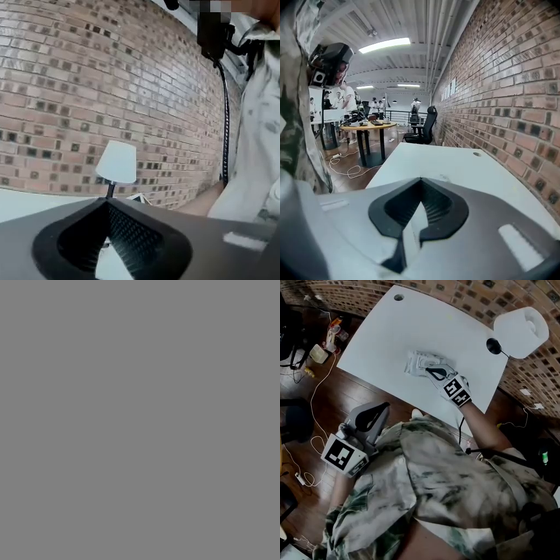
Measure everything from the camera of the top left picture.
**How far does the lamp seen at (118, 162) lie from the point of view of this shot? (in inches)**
That's 23.8 inches.

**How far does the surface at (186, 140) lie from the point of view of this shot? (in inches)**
That's 45.5 inches.

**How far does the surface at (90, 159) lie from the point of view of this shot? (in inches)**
That's 26.7 inches.

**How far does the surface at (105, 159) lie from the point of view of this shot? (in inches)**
That's 23.7 inches.

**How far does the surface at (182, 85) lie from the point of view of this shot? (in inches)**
That's 42.0 inches.

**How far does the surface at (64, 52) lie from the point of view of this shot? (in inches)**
That's 20.7 inches.

